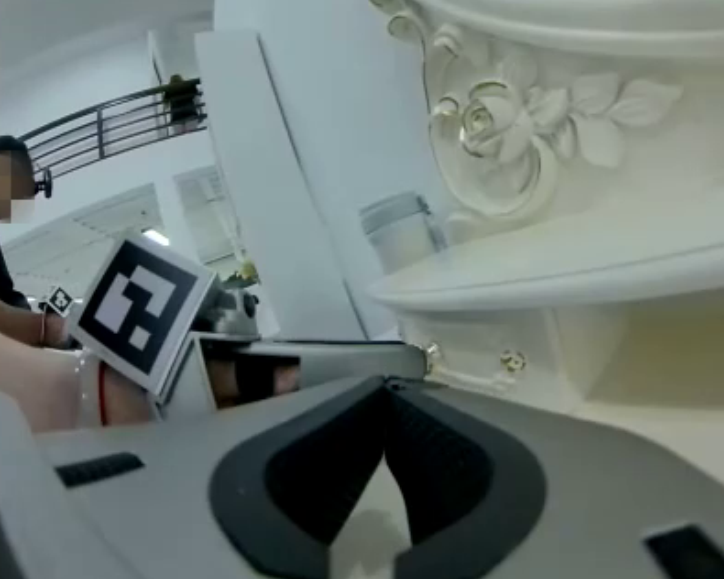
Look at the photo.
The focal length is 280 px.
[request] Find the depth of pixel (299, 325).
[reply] Somewhere near 87.4 cm.
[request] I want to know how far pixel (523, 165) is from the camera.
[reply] Estimated at 18.9 cm.
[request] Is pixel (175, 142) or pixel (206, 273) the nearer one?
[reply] Pixel (206, 273) is the nearer one.
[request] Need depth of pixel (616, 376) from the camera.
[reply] Looks like 12.3 cm.
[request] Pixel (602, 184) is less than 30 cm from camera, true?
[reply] yep
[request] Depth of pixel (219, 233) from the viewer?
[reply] About 382.7 cm.
